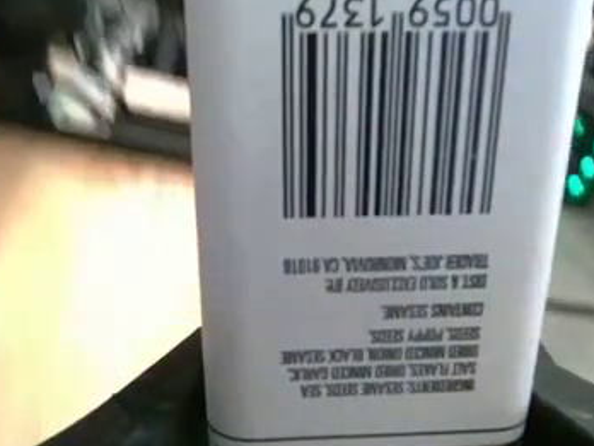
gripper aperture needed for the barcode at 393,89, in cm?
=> 2.4 cm
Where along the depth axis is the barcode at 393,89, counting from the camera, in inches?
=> 2.3 in
